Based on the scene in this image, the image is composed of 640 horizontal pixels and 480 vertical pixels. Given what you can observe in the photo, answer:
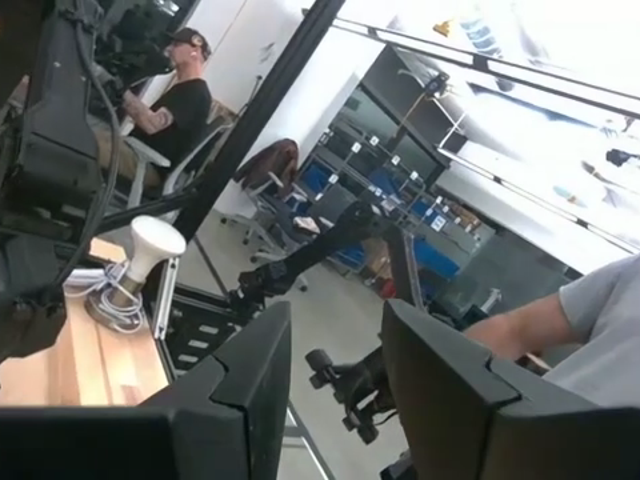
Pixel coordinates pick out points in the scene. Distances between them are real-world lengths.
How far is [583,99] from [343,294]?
133.94 inches

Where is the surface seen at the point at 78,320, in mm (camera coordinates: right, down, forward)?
(-374, 125, 647)

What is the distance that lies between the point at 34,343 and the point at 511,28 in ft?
13.825

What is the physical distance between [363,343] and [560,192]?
2805mm

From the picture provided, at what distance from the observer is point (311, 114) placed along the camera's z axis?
4991 millimetres

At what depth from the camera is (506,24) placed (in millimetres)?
3635

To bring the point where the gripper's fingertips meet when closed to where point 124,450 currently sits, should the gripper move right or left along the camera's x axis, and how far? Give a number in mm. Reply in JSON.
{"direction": "left", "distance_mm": 22}

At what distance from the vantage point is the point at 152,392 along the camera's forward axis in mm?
617

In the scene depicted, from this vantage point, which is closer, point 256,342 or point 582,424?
point 582,424

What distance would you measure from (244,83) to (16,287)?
4.677 metres

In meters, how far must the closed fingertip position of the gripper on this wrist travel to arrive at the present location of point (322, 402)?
2.888

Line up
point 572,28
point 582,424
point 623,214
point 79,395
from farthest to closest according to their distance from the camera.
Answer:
point 623,214 → point 572,28 → point 79,395 → point 582,424

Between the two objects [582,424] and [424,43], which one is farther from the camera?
[424,43]

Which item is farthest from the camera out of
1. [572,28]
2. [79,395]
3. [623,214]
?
[623,214]

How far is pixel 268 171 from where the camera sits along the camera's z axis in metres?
4.747

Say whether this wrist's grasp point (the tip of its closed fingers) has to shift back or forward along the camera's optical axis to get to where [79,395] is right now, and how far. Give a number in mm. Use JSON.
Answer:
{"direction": "forward", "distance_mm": 419}

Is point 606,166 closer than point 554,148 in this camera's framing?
Yes

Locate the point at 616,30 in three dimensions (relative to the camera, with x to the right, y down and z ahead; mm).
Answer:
(2002, -1419, 2984)

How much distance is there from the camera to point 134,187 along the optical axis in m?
2.231

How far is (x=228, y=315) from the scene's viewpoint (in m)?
0.952

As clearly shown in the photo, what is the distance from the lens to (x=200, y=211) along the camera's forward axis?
77.8cm

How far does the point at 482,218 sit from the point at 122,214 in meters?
5.255

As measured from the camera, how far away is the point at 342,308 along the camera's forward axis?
487.6cm

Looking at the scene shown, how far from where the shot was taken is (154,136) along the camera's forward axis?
224.4 centimetres

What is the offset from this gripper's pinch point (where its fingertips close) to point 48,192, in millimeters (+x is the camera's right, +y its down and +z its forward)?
(-214, -56, 211)

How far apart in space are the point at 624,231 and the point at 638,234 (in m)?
0.116

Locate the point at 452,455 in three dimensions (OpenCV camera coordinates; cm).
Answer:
(2.1, 3.5, 6.9)
